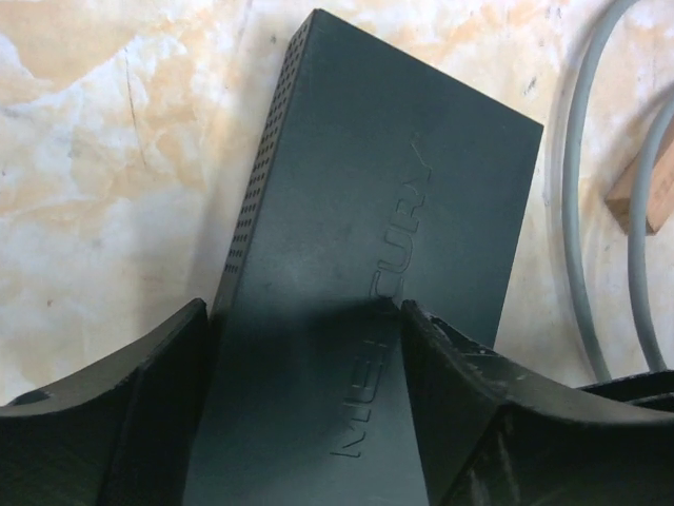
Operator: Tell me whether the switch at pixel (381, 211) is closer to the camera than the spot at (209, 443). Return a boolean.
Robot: False
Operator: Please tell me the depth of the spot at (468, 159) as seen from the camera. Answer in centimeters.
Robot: About 16.2 cm.
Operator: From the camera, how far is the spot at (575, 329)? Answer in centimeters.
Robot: About 22.4 cm.
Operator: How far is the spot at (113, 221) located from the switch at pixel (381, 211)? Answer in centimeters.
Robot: About 8.6 cm.
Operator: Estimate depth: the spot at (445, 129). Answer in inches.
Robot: About 6.2 in.
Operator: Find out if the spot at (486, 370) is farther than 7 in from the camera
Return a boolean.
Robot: False
